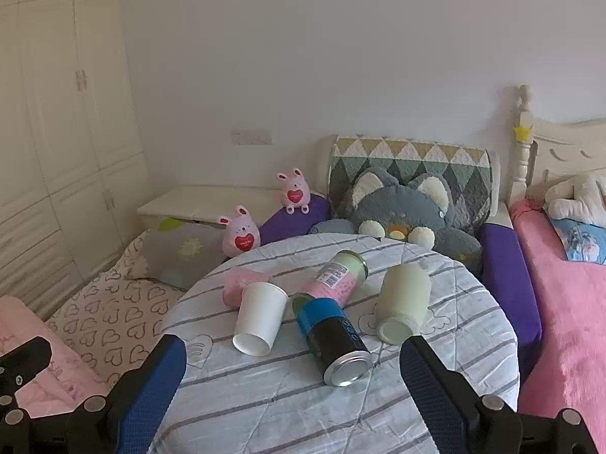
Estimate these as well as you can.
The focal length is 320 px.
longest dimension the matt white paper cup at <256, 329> 106 mm.
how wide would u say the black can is 60 mm.
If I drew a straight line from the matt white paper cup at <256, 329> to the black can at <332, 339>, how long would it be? 101 mm.
